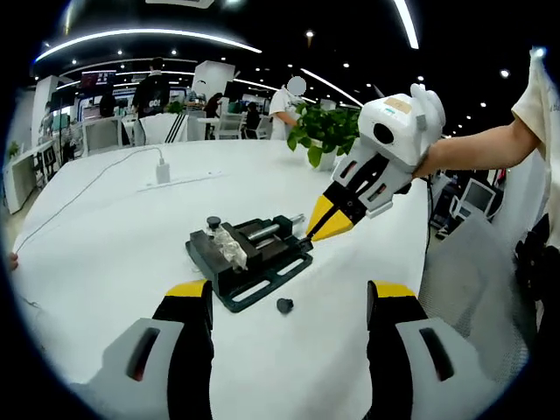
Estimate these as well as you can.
Prompt: Let me check the distance from the spot at <228, 266> to the loose stopper near <285, 304>.
Response: About 3.0 in.

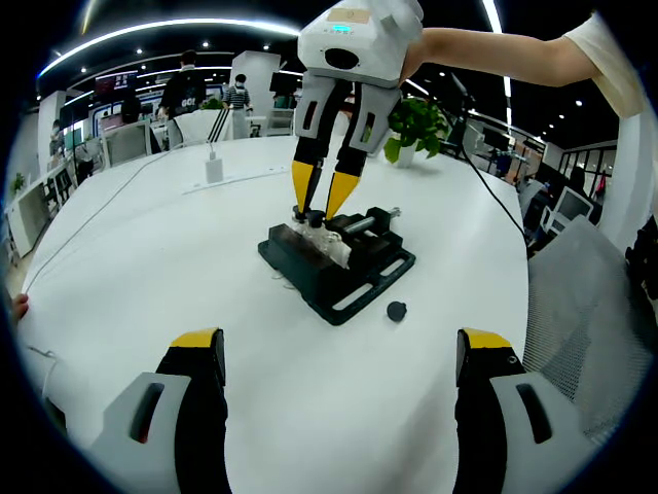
Prompt: Let me check the distance from the vise near <355, 283> to the spot at <333, 355>.
Response: About 3.2 in.

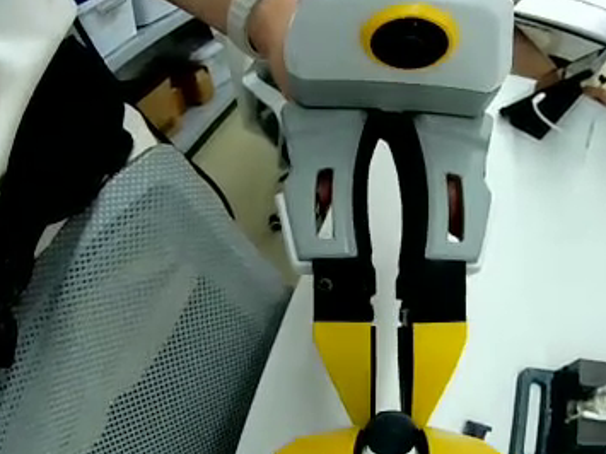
Prompt: Let me check the distance from the small dark rubber stopper near <391, 436> to the vise near <548, 442>.
Response: About 6.4 in.

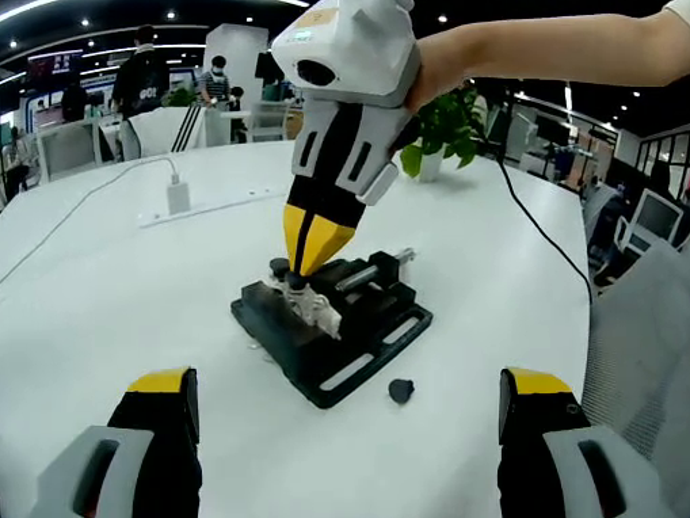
Prompt: Let me check the distance from the vise near <354, 328> to the spot at <346, 229>.
Response: About 3.3 in.

